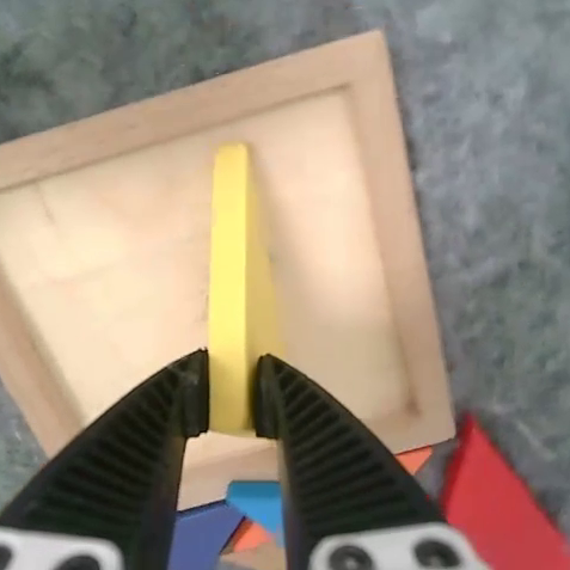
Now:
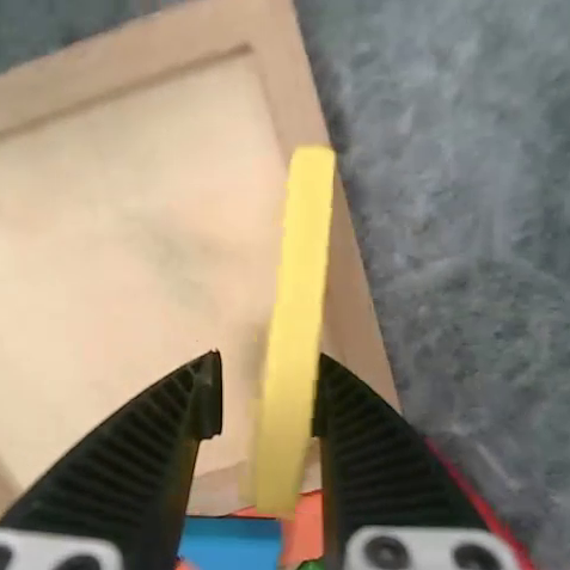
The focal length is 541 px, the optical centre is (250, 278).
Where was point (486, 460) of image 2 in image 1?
[521, 436]
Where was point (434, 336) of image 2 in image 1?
[479, 325]
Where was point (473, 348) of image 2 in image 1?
[513, 336]
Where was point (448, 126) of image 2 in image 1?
[497, 151]
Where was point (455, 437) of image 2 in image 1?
[496, 416]
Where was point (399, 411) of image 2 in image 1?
[449, 391]
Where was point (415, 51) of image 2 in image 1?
[472, 92]
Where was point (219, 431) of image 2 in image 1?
on the gripper
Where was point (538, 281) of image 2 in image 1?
[568, 279]
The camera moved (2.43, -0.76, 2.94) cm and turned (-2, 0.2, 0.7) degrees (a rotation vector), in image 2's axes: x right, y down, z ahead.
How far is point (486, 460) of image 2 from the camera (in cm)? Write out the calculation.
Same point in image 1: (521, 436)
Lens distortion: small
Corrected for the turn = (521, 436) rotated by (2, -0.2, -0.7) degrees = (518, 412)
Shift in y = 412 - 460 = -48 px
Pixels from centre = 412 - 278 = 134 px
Depth = (focal length * move down - pixels from centre * move ahead) / shift = (541 * (-0.76) - 134 * 2.94) / (-48) = (-411.16 - 393.96) / (-48) = -805.12 / (-48) = 16.8 cm
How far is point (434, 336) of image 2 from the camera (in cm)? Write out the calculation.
Same point in image 1: (479, 325)
Lens distortion: small
Corrected for the turn = (479, 325) rotated by (2, -0.2, -0.7) degrees = (477, 303)
Shift in x = 477 - 434 = 43 px
Pixels from centre = 477 - 250 = 227 px
Depth = (focal length * move right - pixels from centre * move ahead) / shift = (541 * 2.43 - 227 * 2.94) / 43 = (1314.63 - 667.38) / 43 = 647.25 / 43 = 15.1 cm
